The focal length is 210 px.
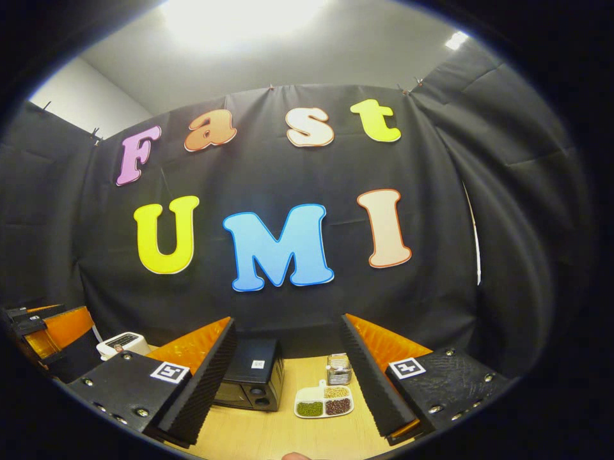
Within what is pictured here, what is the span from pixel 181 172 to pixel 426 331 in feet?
4.104

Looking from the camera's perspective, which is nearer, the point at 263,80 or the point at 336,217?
the point at 336,217

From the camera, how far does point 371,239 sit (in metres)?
0.703

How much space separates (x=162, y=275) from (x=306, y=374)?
65.6cm

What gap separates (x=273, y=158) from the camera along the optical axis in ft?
2.360

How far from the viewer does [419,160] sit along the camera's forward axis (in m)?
0.769

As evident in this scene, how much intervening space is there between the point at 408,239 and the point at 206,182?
31.23 inches

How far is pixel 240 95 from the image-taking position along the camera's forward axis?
0.783 metres

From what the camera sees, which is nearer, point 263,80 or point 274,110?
point 274,110

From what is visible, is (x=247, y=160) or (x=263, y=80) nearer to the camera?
(x=247, y=160)

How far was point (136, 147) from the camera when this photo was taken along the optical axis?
67.2cm

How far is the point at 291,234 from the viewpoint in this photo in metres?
0.678

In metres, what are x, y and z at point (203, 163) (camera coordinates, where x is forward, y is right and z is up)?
(0.690, -0.395, 0.301)

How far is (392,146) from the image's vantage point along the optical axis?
2.552 ft

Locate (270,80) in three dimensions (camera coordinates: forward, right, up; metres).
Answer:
(1.458, -0.294, 1.640)

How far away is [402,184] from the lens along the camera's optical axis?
0.746 meters

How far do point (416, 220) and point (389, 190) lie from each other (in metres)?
0.173

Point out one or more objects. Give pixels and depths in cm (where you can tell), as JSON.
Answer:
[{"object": "wooden table", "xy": [268, 437]}, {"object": "small metal mesh holder", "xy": [339, 369]}, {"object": "oven", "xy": [253, 377], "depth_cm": 32.8}]
